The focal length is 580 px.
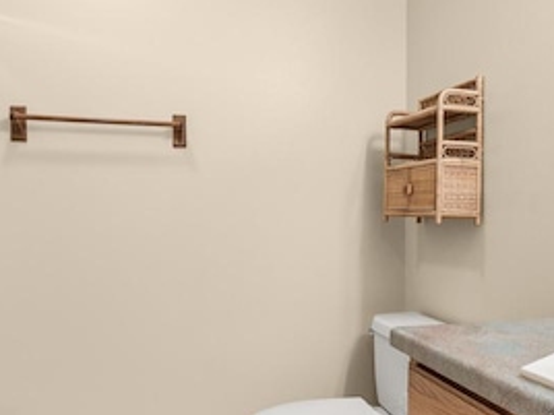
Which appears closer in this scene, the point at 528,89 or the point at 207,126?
the point at 528,89

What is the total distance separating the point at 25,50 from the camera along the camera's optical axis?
223cm

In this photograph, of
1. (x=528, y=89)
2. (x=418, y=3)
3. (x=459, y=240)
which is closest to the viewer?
(x=528, y=89)

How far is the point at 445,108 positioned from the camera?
6.12ft

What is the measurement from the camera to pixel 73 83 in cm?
226

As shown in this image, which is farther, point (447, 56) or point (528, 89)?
point (447, 56)

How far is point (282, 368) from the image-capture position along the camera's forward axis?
2382 millimetres

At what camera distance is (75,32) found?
89.3 inches

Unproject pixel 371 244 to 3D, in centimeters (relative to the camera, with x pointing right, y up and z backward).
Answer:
(41, -16, -248)

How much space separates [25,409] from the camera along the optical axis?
2195 millimetres

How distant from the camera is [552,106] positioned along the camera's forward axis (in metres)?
1.56

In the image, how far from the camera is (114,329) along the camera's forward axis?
7.43ft

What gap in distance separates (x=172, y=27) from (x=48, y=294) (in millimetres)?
1104

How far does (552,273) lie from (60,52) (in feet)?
6.10

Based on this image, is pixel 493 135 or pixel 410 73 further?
pixel 410 73

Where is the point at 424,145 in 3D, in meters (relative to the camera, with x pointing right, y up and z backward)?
(0.61, 0.25, -2.34)

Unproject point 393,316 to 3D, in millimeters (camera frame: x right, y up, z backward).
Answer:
(473, -437, -2272)

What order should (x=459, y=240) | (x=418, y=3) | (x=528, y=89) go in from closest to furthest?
(x=528, y=89)
(x=459, y=240)
(x=418, y=3)

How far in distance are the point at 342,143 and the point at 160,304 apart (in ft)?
3.22

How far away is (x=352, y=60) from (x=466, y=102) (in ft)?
2.26

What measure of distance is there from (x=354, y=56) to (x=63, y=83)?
1153 mm

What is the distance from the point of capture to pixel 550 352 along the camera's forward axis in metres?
0.93

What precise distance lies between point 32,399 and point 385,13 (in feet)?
6.82
